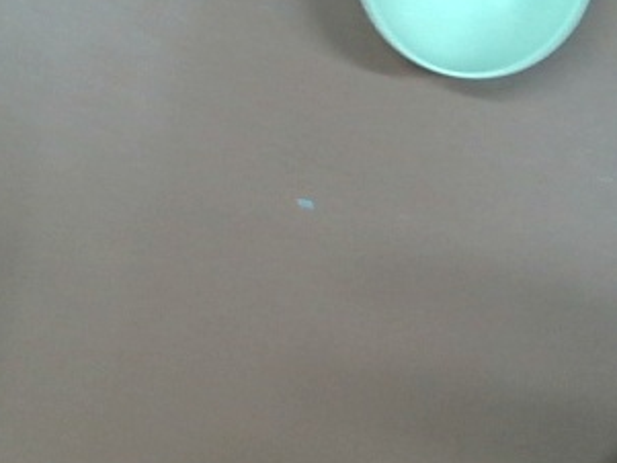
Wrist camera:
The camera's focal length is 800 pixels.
> Say the depth of point [523, 302]. Tell me briefly.
About 52.9 cm from the camera.
> Compute the norm of the vector from point [292, 115] to point [183, 154]. Tell me briefly.
Roughly 7.4 cm.
> depth of point [37, 429]
Tell me briefly.
52.5 cm.
> Camera-to-point [183, 154] range? Answer in a sentence.
I'd estimate 50.7 cm.
> How far away does point [80, 58] sit from the point where this was shot? Tell me briefly.
49.7 cm, roughly.
> Along the viewing direction, how far away is point [35, 453]? Tell me briefly.
52.7 cm.
> how far is point [35, 453] from point [80, 58] in real life
Tell me briefly.
Somewhere around 26.3 cm.
